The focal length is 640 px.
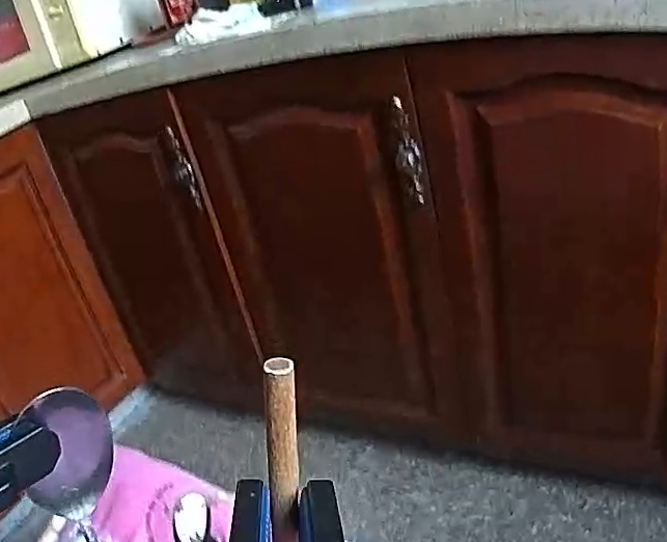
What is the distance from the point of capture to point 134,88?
99.2 cm

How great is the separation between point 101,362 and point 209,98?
2.304 feet

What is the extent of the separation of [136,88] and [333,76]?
14.10 inches

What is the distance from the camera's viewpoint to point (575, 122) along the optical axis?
712 millimetres

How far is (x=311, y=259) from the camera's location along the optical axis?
1.028m

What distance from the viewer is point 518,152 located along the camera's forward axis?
76.9 cm

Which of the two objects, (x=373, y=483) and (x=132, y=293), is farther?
(x=132, y=293)

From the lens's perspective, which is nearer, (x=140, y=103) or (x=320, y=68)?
(x=320, y=68)

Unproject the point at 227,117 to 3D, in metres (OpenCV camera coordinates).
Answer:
(-0.158, -0.236, 0.952)

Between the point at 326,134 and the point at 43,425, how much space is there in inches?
29.39

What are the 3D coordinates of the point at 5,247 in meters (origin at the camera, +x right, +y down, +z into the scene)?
(-0.631, -0.057, 1.126)

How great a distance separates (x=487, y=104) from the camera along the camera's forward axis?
0.755 metres

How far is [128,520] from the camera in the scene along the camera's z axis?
415 mm

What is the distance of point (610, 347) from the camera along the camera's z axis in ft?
2.766

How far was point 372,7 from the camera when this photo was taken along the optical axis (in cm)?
78.6

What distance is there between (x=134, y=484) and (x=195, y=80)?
0.673 m

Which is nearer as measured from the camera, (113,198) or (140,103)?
(140,103)

